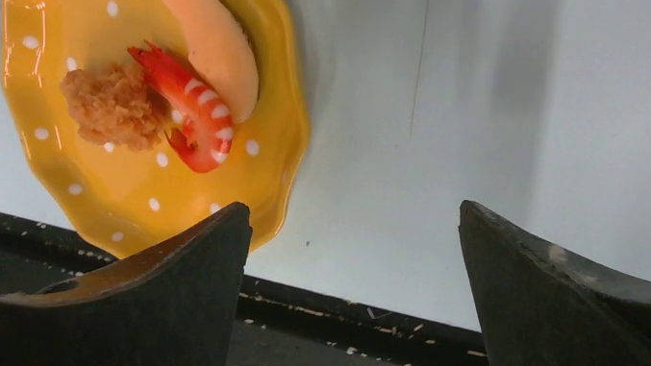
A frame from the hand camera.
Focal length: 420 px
How far apart sideways are the gripper tips and the orange dotted plate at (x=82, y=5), and in what direction? Measure in centimeters. Roughly is fine. Digits only. Use signs: + is right. Answer: -15
How far must you still advance to be level with the orange dotted plate? Measure in centimeters. Roughly is fine. Digits only. Answer: 13
